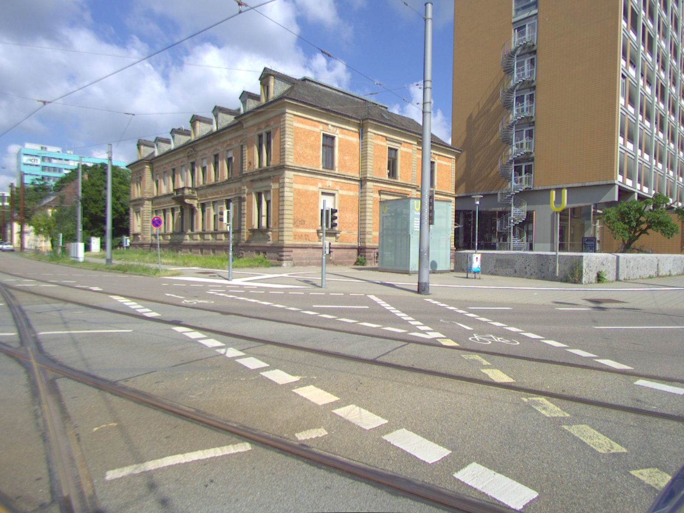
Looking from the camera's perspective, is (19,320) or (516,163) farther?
(516,163)

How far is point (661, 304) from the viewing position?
1359cm

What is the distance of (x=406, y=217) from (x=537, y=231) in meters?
25.9

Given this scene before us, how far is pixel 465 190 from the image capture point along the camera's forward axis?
4958cm

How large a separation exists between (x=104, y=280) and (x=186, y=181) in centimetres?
2829

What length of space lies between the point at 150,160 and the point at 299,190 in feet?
97.4

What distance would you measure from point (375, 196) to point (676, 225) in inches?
991

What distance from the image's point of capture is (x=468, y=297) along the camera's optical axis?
14475mm

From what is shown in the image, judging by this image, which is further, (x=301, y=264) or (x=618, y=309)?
(x=301, y=264)

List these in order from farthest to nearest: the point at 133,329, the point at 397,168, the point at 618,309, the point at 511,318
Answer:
the point at 397,168
the point at 618,309
the point at 511,318
the point at 133,329

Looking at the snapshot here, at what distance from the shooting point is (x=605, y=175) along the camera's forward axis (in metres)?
38.5

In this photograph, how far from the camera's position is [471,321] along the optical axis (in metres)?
8.85

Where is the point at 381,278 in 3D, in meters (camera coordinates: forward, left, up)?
(19.57, -1.81, -1.01)

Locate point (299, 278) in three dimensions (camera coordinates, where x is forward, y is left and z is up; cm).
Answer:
(1977, 195, -98)

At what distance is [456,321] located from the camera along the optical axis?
888cm

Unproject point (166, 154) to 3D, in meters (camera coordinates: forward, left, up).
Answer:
(46.77, 18.98, 10.64)

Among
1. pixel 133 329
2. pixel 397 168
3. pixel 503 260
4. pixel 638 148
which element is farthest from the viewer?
pixel 638 148

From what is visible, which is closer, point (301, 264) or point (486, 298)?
point (486, 298)

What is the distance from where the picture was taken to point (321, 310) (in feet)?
33.5

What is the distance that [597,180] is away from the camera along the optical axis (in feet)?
128

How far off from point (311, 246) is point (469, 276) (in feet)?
39.9

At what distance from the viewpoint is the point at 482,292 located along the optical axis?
1569cm

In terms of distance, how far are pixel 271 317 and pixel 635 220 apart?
3803 cm
